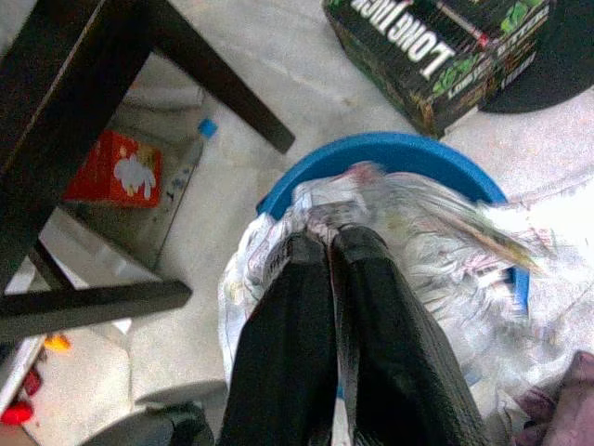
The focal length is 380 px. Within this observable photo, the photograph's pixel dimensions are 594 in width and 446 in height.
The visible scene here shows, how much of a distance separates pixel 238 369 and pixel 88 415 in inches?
35.55

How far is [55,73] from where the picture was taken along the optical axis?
0.265 m

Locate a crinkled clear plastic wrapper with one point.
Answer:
(437, 232)

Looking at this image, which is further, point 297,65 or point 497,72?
point 297,65

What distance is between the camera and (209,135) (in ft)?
2.390

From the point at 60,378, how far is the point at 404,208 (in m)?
0.936

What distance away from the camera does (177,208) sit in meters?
0.746

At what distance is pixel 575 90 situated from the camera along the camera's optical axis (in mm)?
508

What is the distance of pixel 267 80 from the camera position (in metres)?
0.674

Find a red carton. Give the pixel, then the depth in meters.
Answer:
(115, 168), 0.636 meters

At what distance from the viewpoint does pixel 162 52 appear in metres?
0.342

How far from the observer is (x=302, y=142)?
65.1 cm

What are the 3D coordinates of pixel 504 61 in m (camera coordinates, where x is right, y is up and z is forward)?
(0.246, 0.188, 0.443)

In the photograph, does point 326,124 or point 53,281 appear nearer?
point 53,281

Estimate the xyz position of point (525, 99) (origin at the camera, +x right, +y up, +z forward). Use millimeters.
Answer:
(319, 169, 522)

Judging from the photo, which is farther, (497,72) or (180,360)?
(180,360)

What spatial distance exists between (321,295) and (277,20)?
0.709 m

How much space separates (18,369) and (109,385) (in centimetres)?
18.6

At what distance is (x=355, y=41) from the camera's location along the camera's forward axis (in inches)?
19.92
